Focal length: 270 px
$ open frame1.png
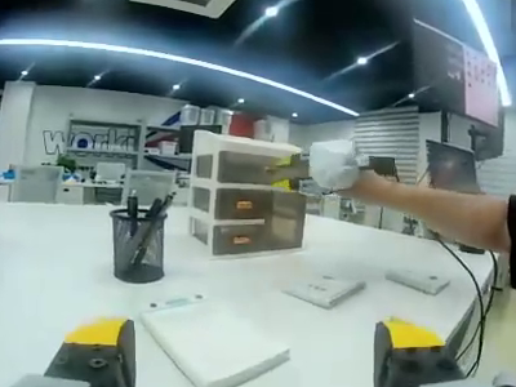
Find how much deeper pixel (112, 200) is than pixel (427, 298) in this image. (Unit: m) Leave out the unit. 2.63
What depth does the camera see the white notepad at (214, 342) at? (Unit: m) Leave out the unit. 0.21
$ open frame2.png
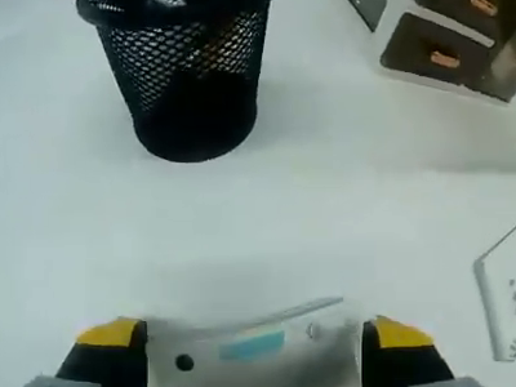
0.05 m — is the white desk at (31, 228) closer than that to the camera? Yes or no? No.
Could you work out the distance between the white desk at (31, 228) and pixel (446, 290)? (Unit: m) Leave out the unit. 0.27
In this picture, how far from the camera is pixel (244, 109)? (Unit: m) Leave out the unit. 0.14
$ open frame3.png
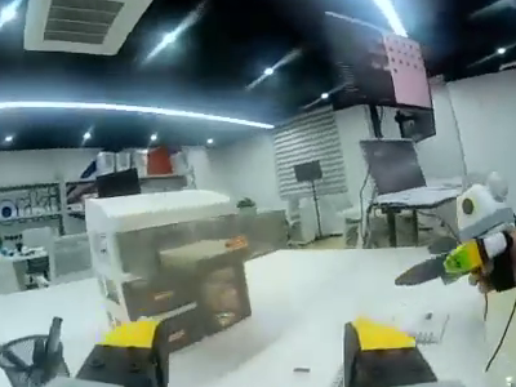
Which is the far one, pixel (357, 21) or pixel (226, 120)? pixel (226, 120)
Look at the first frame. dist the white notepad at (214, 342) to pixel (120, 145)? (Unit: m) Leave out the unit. 5.32
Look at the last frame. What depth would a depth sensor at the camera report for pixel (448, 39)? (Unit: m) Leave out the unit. 2.69
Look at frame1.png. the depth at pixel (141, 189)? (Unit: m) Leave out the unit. 2.04
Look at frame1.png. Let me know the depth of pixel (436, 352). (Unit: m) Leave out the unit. 0.07
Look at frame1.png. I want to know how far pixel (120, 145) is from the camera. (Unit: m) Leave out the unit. 4.72
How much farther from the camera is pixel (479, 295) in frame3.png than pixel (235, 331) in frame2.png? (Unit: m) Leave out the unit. 0.21
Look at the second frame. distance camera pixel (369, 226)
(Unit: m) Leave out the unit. 0.15
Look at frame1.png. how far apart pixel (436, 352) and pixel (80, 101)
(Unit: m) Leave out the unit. 5.81
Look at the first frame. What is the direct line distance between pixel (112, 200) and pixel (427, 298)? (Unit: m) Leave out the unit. 3.32
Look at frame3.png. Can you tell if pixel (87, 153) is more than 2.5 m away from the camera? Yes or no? Yes.
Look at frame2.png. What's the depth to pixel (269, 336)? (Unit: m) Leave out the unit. 0.12
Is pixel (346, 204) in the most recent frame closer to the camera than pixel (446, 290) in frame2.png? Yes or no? No.
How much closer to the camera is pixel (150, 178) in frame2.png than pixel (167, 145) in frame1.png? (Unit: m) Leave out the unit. 4.88
